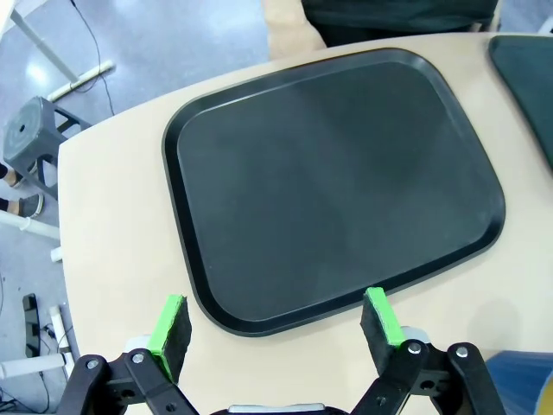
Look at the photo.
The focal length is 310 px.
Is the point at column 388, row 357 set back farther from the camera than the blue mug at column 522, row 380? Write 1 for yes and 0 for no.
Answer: 0
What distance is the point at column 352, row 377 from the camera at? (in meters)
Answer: 0.269 m
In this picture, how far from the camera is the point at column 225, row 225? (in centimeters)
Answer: 30.9 cm
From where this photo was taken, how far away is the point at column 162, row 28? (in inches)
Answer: 59.6 in
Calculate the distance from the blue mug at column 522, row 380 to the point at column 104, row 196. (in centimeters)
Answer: 47.0 cm
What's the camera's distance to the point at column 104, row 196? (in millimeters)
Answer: 333 mm
